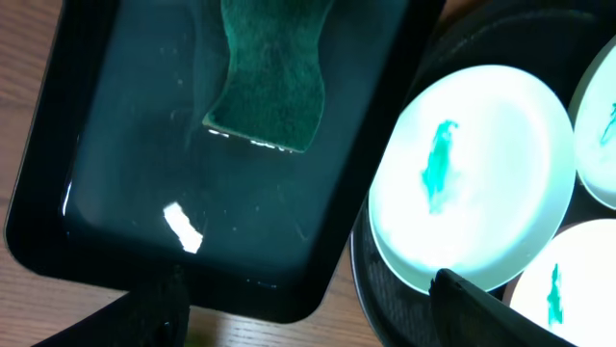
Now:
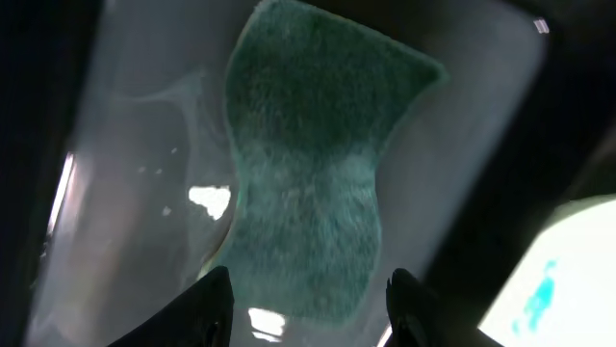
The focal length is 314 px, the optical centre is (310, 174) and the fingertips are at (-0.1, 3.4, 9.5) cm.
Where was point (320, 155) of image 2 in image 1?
[282, 20]
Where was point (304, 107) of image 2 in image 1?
out of view
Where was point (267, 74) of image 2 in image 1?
out of view
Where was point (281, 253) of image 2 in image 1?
[260, 90]
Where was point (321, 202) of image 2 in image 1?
[284, 55]
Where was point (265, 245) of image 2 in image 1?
[249, 86]
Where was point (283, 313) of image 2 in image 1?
[263, 137]
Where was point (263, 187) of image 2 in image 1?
[247, 49]
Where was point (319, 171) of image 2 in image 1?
[282, 31]
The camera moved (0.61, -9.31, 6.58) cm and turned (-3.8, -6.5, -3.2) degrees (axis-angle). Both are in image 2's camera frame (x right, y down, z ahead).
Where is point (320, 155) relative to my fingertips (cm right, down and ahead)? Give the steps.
Match in image 1: (282, 20)
Lens distortion: small
With the camera's turn undone = (282, 20) rotated by (3.8, 6.5, 3.2) degrees = (327, -7)
Parallax in y = -7 - 155 = -162 px
Pixels from centre = -7 - 174 = -181 px
Depth = (focal length * move down - pixels from centre * move ahead) / parallax = (314 * (-9.31) - (-181) * 6.58) / (-162) = (-2923.34 - (-1190.98)) / (-162) = -1732.36 / (-162) = 10.7 cm
Right of the camera = (x - centre x) * depth / focal length = (320 - 310) * 10.7 / 314 = 0.3 cm
Down from the camera = (y - centre y) * depth / focal length = (155 - 174) * 10.7 / 314 = -0.6 cm
From the fingertips = (right, down, depth) - fingertips = (0.3, -0.6, 10.7) - (-0.1, 3.4, 9.5) = (0.4, -4.0, 1.2) cm
Would the fingertips close on that exact spot? no
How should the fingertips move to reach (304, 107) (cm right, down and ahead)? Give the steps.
Match in image 1: out of view, so can't triangulate
Depth by eye: about 10.2 cm
Right of the camera = (x - centre x) * depth / focal length = (304 - 310) * 10.2 / 314 = -0.2 cm
Down from the camera = (y - centre y) * depth / focal length = (107 - 174) * 10.2 / 314 = -2.2 cm
From the fingertips = (right, down, depth) - fingertips = (-0.2, -2.2, 10.2) - (-0.1, 3.4, 9.5) = (-0.1, -5.6, 0.7) cm
Would the fingertips close on that exact spot? no
